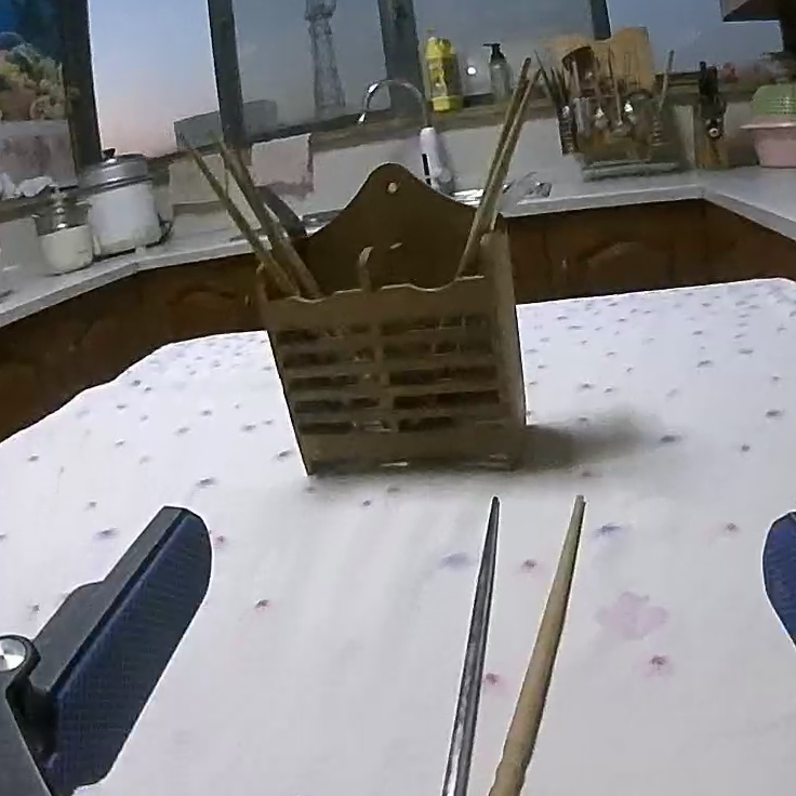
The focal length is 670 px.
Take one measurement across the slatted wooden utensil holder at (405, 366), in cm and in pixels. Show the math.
True span ≈ 18.7 cm
Opposite edges: (372, 172), (404, 461)
Span in pixels = √((404 − 372)² + (461 − 172)²) = 291 px
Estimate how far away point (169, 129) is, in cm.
220.6
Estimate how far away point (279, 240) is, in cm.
40.6
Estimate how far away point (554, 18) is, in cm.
198.9
